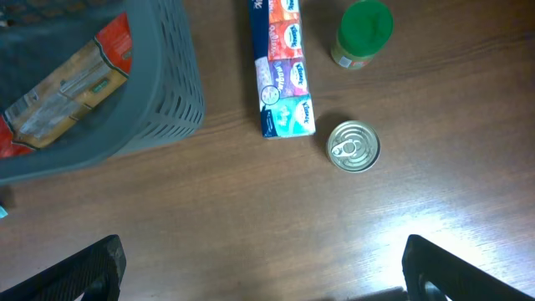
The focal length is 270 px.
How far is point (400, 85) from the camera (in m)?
0.422
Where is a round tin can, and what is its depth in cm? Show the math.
Position in the image: (354, 145)
Edges: (335, 165), (372, 128)
Apparent size = √((372 − 335)² + (165 − 128)²) = 52 px
Physical size ≈ 7.4 cm
Distance from the camera = focal length × physical size / apparent size = 270 × 7.4 / 52 = 38.4 cm
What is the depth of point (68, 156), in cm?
16.0
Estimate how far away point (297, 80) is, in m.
0.376
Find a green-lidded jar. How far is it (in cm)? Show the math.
Position in the image: (366, 28)
Edges: (340, 26), (385, 43)
Apparent size = √((385 − 340)² + (43 − 26)²) = 48 px
Physical size ≈ 6.2 cm
Distance from the camera = focal length × physical size / apparent size = 270 × 6.2 / 48 = 34.9 cm
